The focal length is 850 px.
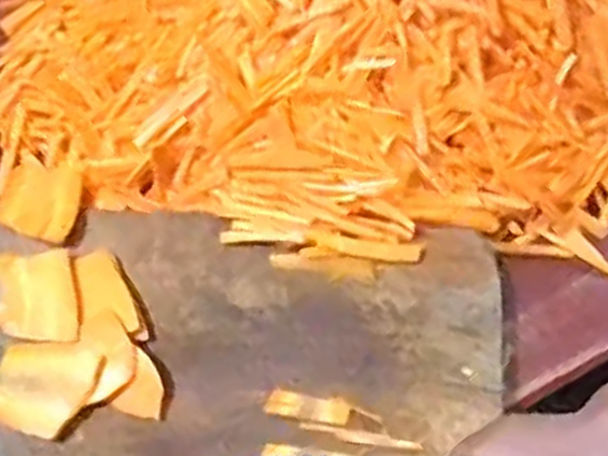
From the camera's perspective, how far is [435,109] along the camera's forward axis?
47.3 cm

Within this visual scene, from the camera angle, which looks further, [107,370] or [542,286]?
[542,286]

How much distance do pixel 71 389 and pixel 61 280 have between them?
61 mm

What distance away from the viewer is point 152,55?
1.648ft

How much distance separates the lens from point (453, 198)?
481mm

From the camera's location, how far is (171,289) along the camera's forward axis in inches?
18.27

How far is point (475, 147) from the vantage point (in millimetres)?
484

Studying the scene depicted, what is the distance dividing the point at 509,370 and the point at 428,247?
0.084m

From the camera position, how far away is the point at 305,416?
17.07 inches

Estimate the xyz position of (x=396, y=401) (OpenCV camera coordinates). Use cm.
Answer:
(4.8, 9.1, 43.8)

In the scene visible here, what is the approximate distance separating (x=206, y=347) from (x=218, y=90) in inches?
5.60

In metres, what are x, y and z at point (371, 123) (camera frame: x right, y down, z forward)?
(0.037, -0.056, 0.471)

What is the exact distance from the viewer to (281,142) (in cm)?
47.3

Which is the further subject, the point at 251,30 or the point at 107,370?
the point at 251,30

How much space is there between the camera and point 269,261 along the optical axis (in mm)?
466

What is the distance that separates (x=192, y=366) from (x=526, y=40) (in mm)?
257

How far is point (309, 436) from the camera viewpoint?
1.413ft

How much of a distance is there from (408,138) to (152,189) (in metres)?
0.150

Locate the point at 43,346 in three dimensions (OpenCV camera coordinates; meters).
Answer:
(-0.138, 0.064, 0.445)

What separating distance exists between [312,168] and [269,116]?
0.037 metres
